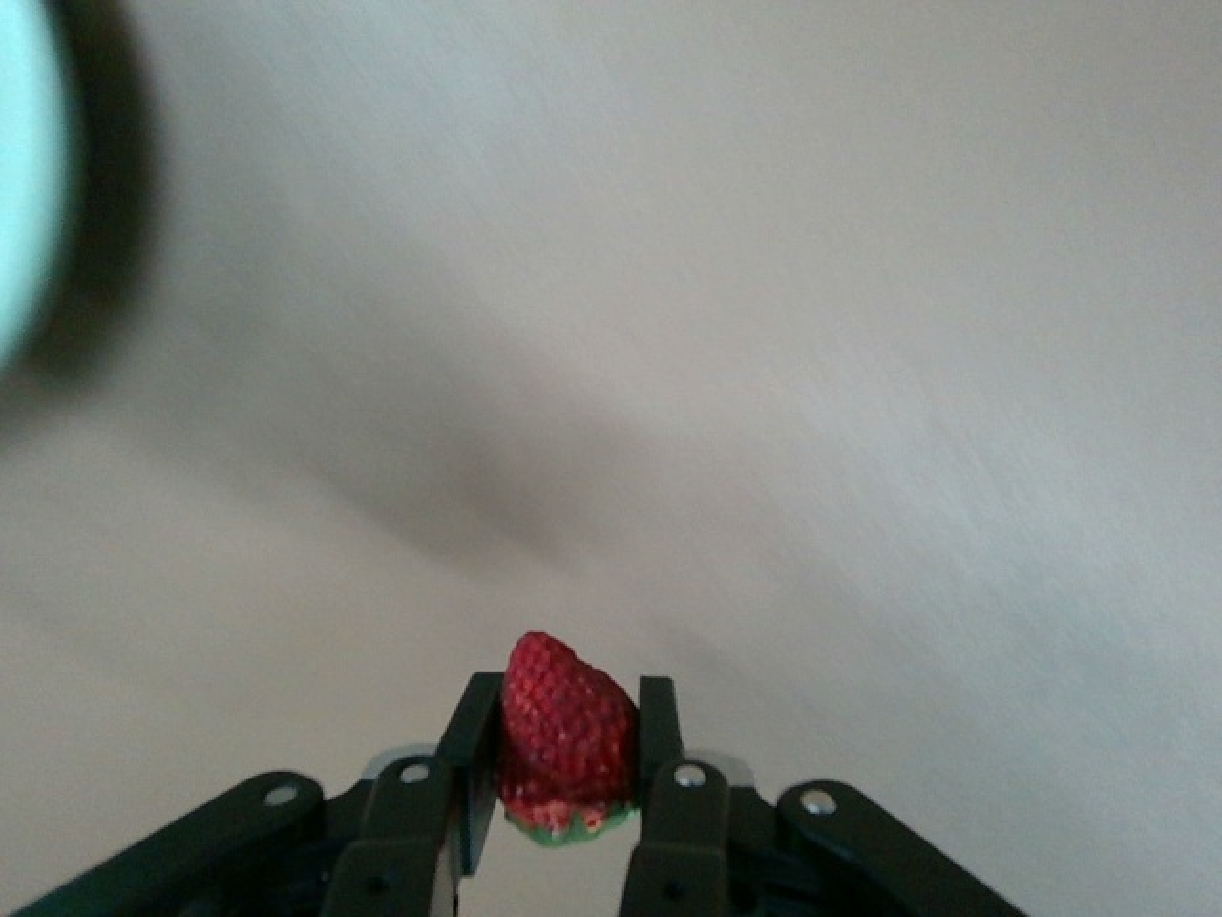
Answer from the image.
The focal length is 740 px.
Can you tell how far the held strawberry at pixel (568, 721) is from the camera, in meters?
Around 0.135 meters
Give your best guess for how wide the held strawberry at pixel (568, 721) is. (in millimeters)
Around 25 millimeters
